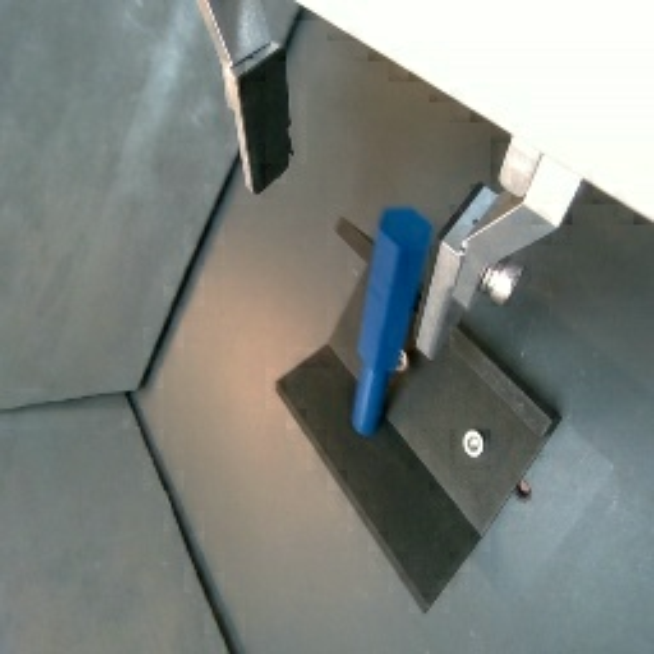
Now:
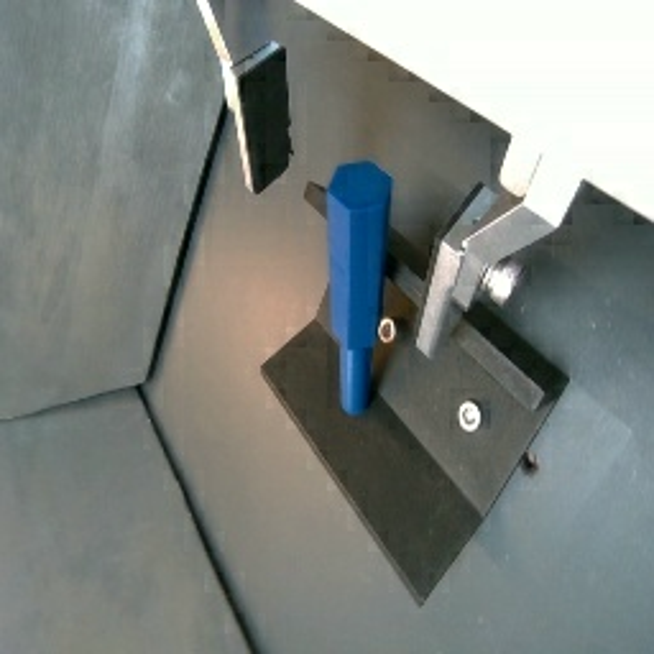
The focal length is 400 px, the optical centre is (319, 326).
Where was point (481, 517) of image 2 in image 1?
[479, 536]
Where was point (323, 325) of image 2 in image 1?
[334, 349]
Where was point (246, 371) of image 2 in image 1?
[249, 386]
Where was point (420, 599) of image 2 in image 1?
[425, 605]
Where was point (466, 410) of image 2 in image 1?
[470, 438]
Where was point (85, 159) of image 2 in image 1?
[104, 163]
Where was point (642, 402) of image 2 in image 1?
[622, 441]
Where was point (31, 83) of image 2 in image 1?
[59, 83]
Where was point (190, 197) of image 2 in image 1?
[204, 215]
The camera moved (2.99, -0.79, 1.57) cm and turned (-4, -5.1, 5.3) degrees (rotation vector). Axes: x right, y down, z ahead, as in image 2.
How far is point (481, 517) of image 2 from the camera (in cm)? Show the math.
Same point in image 1: (479, 536)
Lens distortion: small, but non-square pixels can throw off triangulation
Estimated depth ≈ 17.5 cm
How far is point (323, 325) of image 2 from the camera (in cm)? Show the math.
Same point in image 1: (334, 349)
Lens distortion: small
Corrected for the turn = (334, 349) rotated by (4, 5.1, -5.3) degrees = (371, 318)
Disparity in x = 371 - 323 = 48 px
Pixels from centre = 371 - 319 = 52 px
Depth = (focal length * move right - pixels from centre * move ahead) / disparity = (400 * 2.99 - 52 * 1.57) / 48 = (1196 - 81.64) / 48 = 1114.36 / 48 = 23.2 cm
